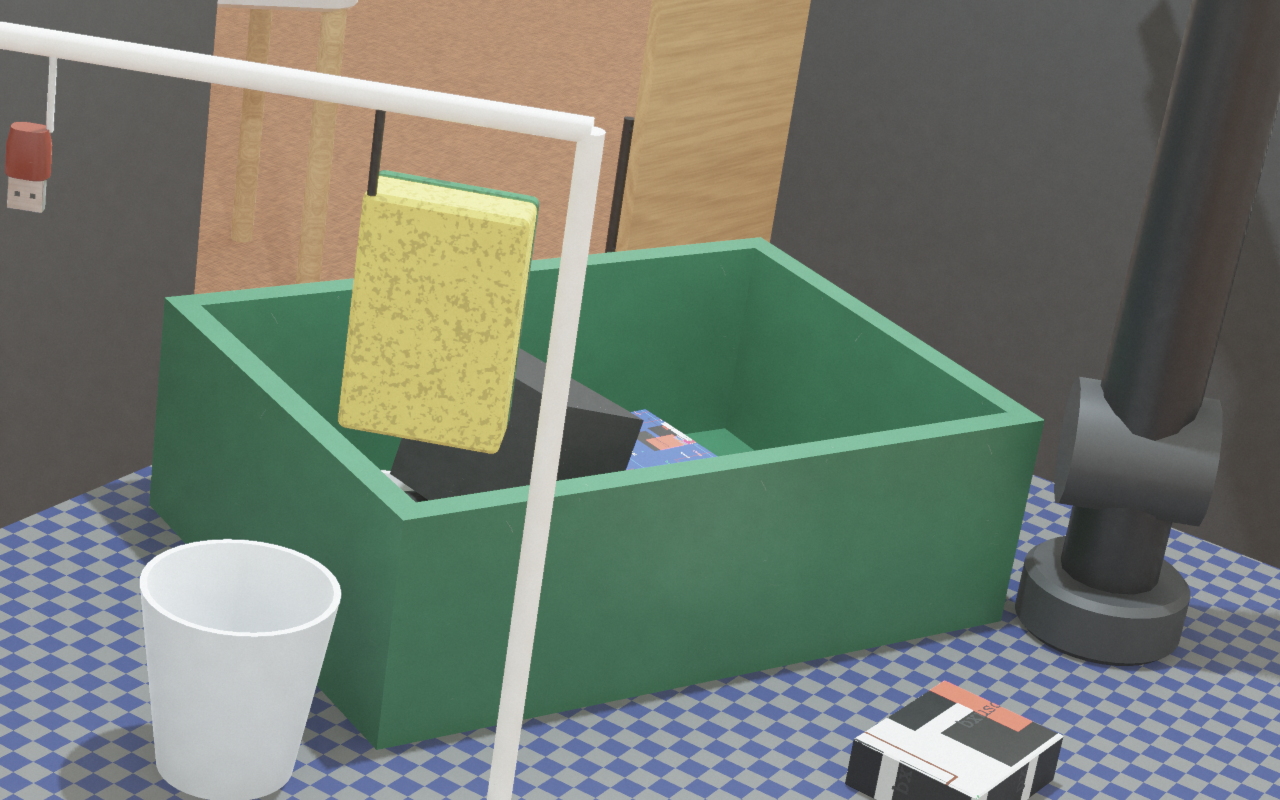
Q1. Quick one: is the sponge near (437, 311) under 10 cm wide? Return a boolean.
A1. True

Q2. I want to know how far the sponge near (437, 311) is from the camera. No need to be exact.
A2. 93 cm

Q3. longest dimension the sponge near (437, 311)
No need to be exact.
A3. 9 cm

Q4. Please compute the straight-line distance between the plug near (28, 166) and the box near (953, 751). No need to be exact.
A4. 57 cm

